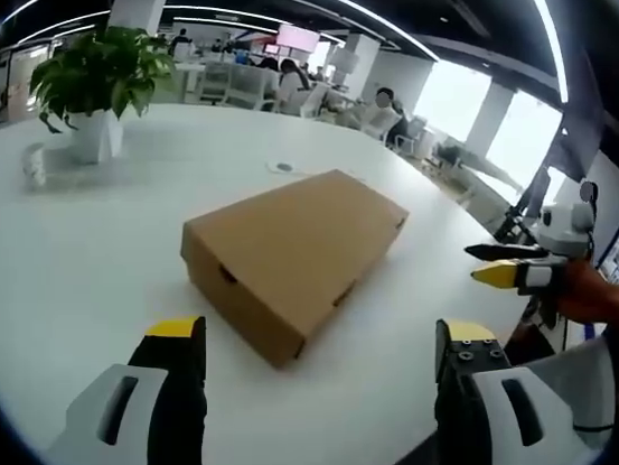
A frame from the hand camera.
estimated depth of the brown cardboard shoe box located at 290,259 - 21 centimeters
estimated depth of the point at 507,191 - 212 centimeters
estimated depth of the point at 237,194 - 42 centimeters
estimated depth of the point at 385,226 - 30 centimeters
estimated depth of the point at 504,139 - 331 centimeters
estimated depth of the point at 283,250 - 22 centimeters
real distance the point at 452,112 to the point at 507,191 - 303 centimeters
